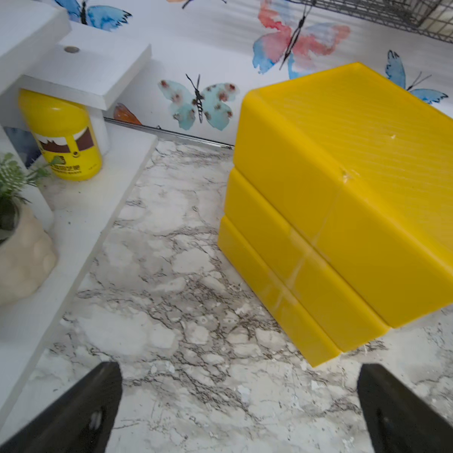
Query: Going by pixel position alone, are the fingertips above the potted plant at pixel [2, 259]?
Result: no
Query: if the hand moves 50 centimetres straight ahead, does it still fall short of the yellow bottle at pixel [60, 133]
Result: no
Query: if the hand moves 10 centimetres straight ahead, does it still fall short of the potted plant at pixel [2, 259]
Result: yes
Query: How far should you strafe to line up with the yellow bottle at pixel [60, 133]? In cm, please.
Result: left 23.4
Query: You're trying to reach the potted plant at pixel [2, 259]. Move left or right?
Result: left
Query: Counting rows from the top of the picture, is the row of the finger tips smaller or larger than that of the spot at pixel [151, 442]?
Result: smaller
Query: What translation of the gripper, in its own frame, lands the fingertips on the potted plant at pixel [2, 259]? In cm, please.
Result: left 22.8, down 4.5, forward 14.4
